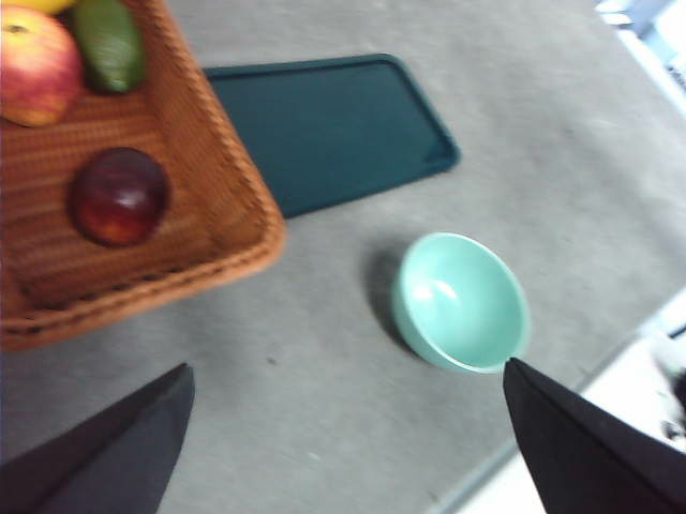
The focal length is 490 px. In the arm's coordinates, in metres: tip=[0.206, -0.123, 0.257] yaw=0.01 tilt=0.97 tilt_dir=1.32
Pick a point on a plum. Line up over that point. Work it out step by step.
Plum: at (119, 197)
Spot straight below the gripper: (221, 494)
Gap right in the picture ≈ -0.094 m
Gap up in the picture ≈ 0.156 m
Picture right, in the arm's axes = (cos(yaw), sin(yaw)) = (cos(0.01), sin(0.01)) = (1.000, 0.010)
Picture up, in the arm's axes = (-sin(yaw), cos(yaw)) = (-0.010, 1.000)
Move = gap right · picture right + gap up · picture up = -0.094 · (1.000, 0.010) + 0.156 · (-0.010, 1.000) = (-0.096, 0.155) m
New position = tip + move = (0.206, -0.123) + (-0.096, 0.155) = (0.110, 0.032) m
Distance to move = √((-0.096)² + 0.155²) = 0.182 m
Lined up before moving (within 0.02 m)? 0.182 ≥ 0.02, so no
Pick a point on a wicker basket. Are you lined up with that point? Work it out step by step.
Wicker basket: at (219, 181)
Spot straight below the gripper: (221, 494)
Gap right in the picture ≈ -0.037 m
Gap up in the picture ≈ 0.206 m
Picture right, in the arm's axes = (cos(yaw), sin(yaw)) = (cos(0.01), sin(0.01)) = (1.000, 0.010)
Picture up, in the arm's axes = (-sin(yaw), cos(yaw)) = (-0.010, 1.000)
Move = gap right · picture right + gap up · picture up = -0.037 · (1.000, 0.010) + 0.206 · (-0.010, 1.000) = (-0.039, 0.206) m
New position = tip + move = (0.206, -0.123) + (-0.039, 0.206) = (0.167, 0.083) m
Distance to move = √((-0.039)² + 0.206²) = 0.210 m
Lined up (within 0.02 m)? 0.210 ≥ 0.02, so no
